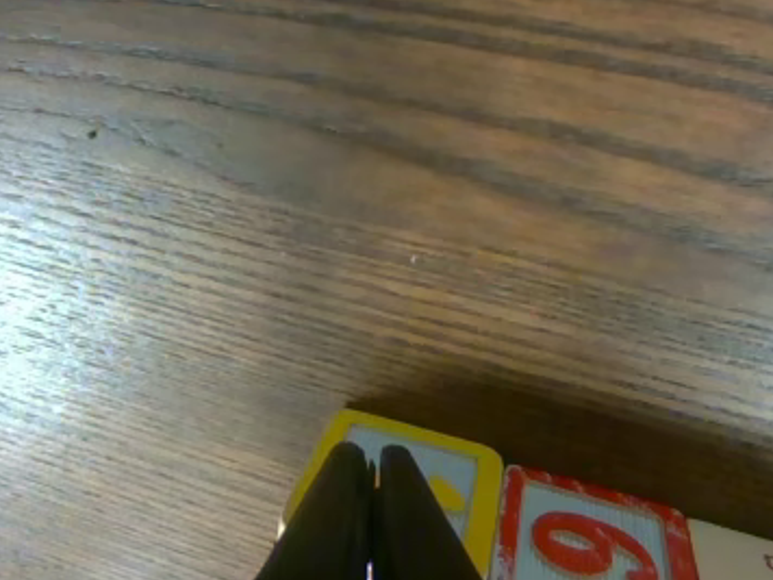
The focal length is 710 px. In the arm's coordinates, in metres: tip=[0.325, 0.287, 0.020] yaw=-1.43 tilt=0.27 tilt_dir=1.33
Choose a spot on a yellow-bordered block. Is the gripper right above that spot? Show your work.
Yellow-bordered block: pixel (463, 465)
Going straight down, the gripper lands at: (408, 375)
Gap right in the picture ≈ 0.012 m
Gap up in the picture ≈ -0.011 m
Picture right, in the arm's axes = (cos(yaw), sin(yaw)) = (cos(-1.43), sin(-1.43)) = (0.140, -0.990)
Picture up, in the arm's axes = (-sin(yaw), cos(yaw)) = (0.990, 0.140)
Move = gap right · picture right + gap up · picture up = 0.012 · (0.140, -0.990) + (-0.011) · (0.990, 0.140) = (-0.009, -0.013) m
New position = tip + move = (0.325, 0.287) + (-0.009, -0.013) = (0.316, 0.274) m
Distance to move = √((-0.009)² + (-0.013)²) = 0.016 m
Lined up (within 0.02 m)? 0.016 < 0.02, so yes
